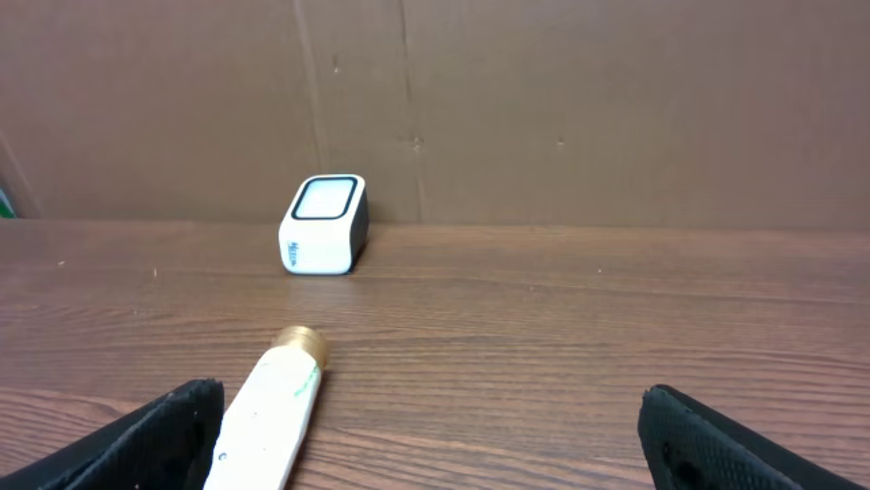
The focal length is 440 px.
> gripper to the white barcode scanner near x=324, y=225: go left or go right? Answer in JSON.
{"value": "left"}
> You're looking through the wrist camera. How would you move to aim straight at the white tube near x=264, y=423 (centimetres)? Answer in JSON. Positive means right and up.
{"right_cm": -11.1, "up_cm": -15.8}
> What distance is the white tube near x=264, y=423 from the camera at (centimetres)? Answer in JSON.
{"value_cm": 28.9}
